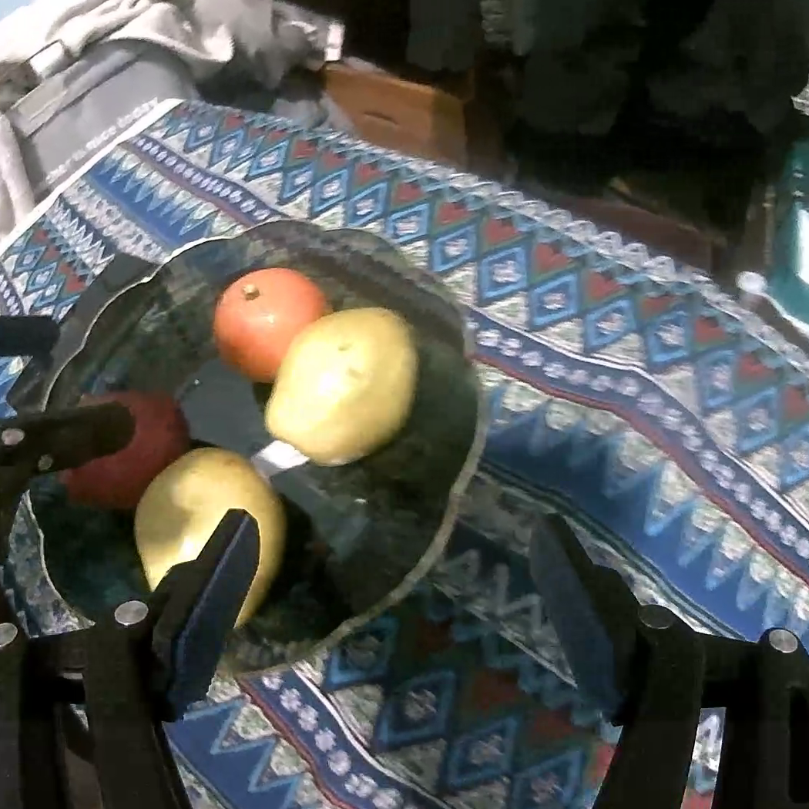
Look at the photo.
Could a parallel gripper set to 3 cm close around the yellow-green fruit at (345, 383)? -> no
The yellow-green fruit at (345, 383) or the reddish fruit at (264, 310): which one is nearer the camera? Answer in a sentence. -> From the camera's viewpoint, the closer of the yellow-green fruit at (345, 383) and the reddish fruit at (264, 310) is the yellow-green fruit.
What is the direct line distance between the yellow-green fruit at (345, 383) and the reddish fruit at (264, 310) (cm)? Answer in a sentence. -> Measured in 3D, the distance from the yellow-green fruit at (345, 383) to the reddish fruit at (264, 310) is 6.9 cm.
